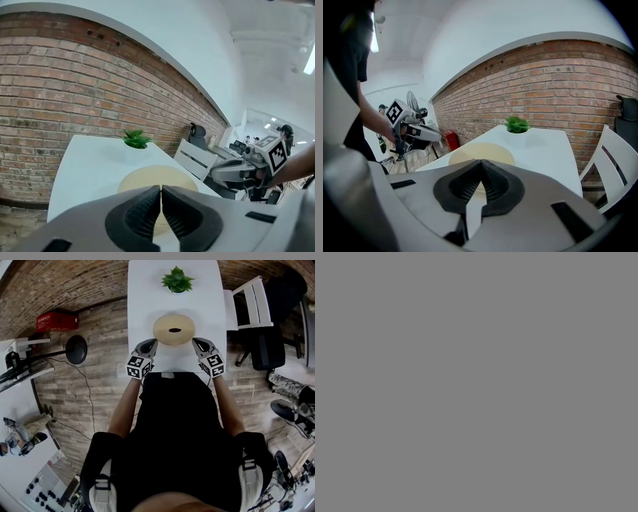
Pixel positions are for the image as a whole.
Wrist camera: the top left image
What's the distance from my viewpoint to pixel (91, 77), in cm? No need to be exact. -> 48
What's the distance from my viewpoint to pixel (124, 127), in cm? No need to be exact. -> 69
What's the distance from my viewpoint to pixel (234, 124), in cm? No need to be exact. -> 224
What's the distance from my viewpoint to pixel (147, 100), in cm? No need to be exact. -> 75
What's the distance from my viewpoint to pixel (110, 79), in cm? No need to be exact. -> 55
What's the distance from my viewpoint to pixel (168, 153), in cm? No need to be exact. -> 110
